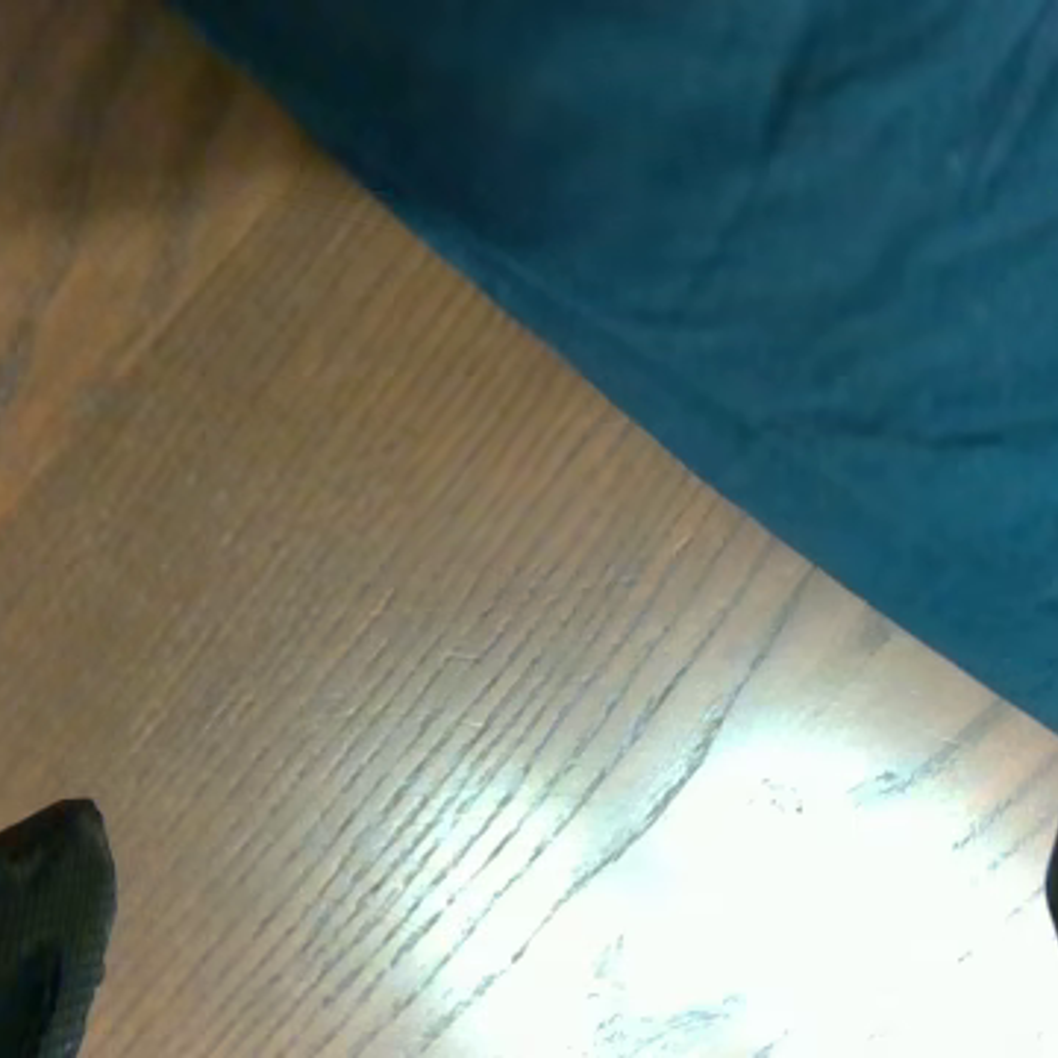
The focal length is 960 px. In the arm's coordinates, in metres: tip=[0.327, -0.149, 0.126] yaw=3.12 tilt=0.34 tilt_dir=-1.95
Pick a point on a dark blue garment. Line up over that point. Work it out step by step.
Dark blue garment: pixel (1035, 277)
Where the gripper would land: (505, 612)
Gap right in the image ≈ 0.116 m
Gap up in the image ≈ 0.078 m
Image right, in the arm's axes = (cos(yaw), sin(yaw)) = (cos(3.12), sin(3.12)) = (-1.000, 0.022)
Image up, in the arm's axes = (-sin(yaw), cos(yaw)) = (-0.022, -1.000)
Move = gap right × image right + gap up × image up = 0.116 × (-1.000, 0.022) + 0.078 × (-0.022, -1.000) = (-0.118, -0.075) m
Target = tip + move = (0.327, -0.149) + (-0.118, -0.075) = (0.209, -0.224) m
Length of the move = √((-0.118)² + (-0.075)²) = 0.140 m
Lined up already (within 0.02 m)? 0.140 ≥ 0.02, so no
